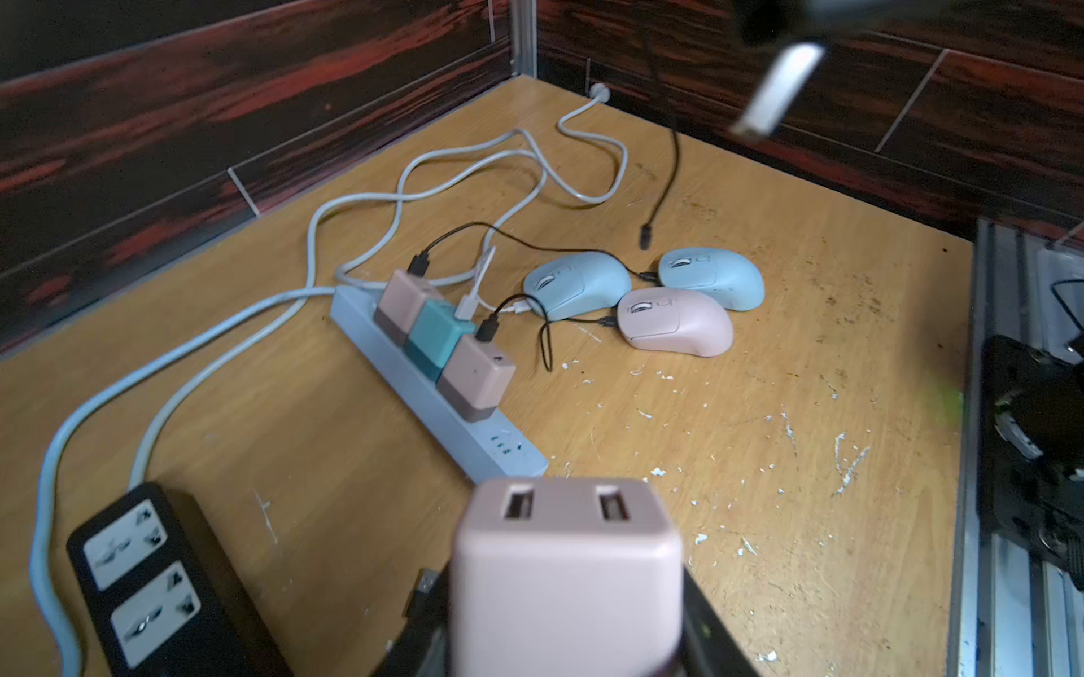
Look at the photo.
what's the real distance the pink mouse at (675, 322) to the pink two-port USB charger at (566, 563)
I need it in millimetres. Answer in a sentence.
As the crow flies, the pink mouse at (675, 322) to the pink two-port USB charger at (566, 563) is 288 millimetres.
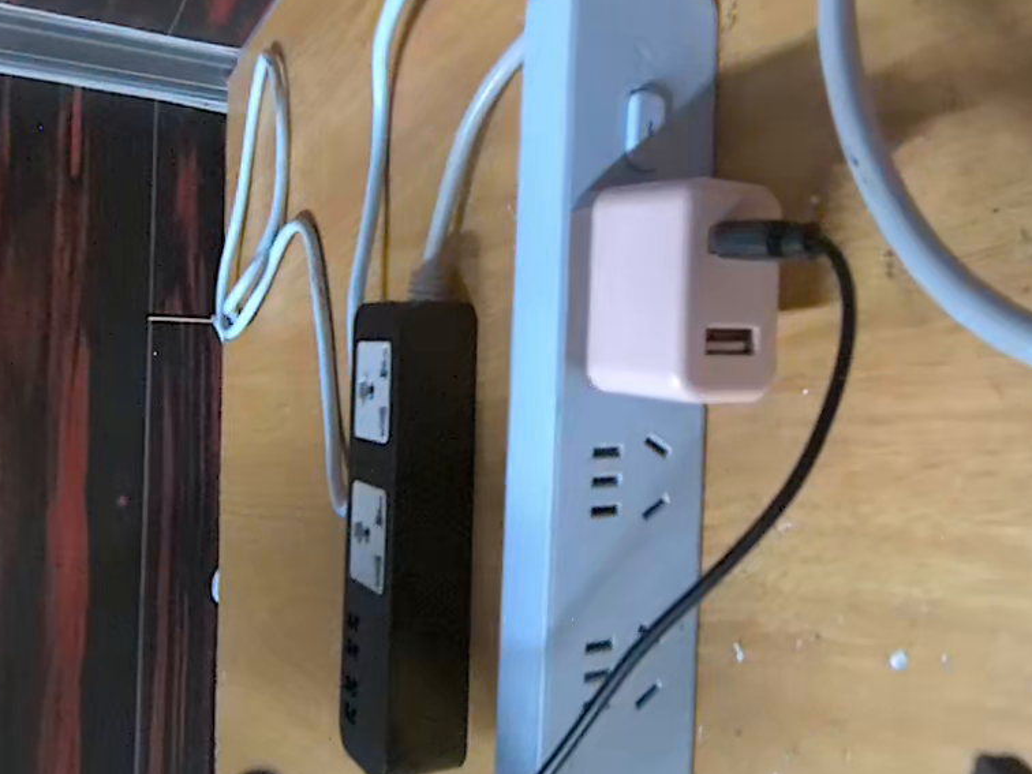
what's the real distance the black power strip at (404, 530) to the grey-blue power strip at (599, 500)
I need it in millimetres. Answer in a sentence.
As the crow flies, the black power strip at (404, 530) to the grey-blue power strip at (599, 500) is 136 millimetres.
